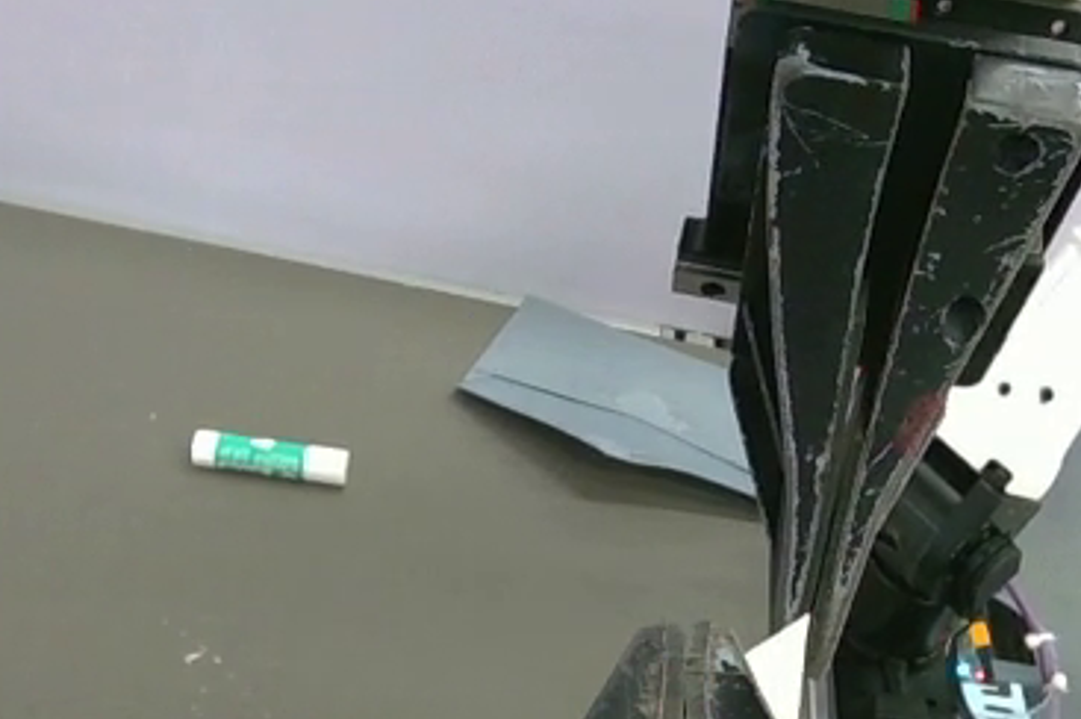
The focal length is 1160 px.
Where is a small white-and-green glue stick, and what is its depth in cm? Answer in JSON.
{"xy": [269, 455], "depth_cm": 63.0}
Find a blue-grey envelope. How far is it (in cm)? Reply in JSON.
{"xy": [605, 375], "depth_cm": 76.7}
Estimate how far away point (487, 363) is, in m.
0.74
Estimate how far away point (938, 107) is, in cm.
19.8
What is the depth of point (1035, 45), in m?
0.19
